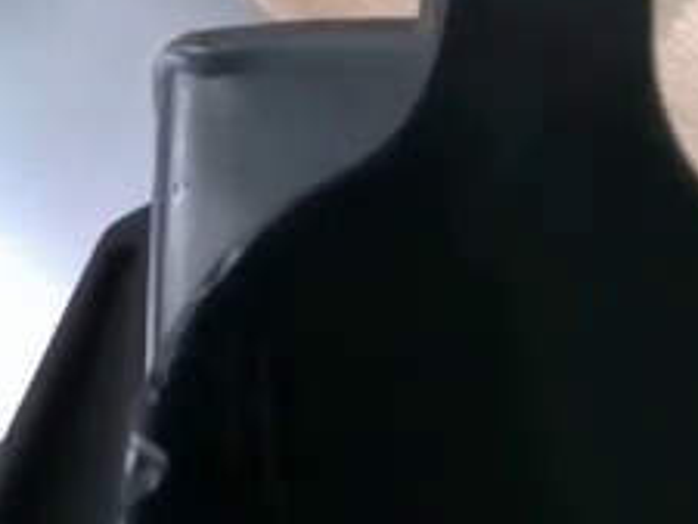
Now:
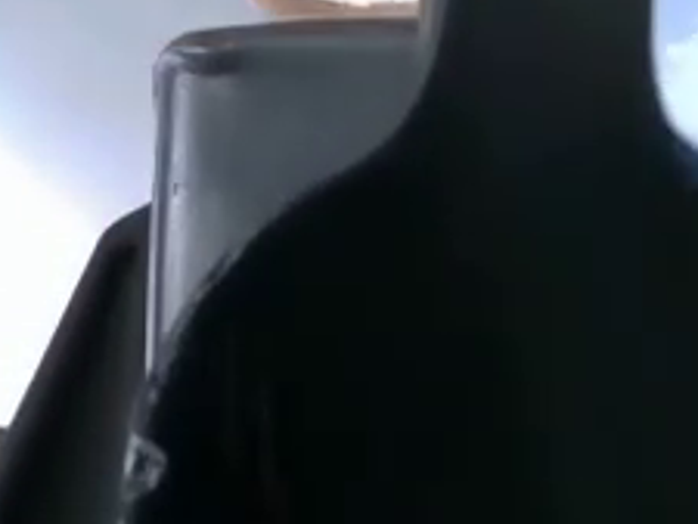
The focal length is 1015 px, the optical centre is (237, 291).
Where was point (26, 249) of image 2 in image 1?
[10, 308]
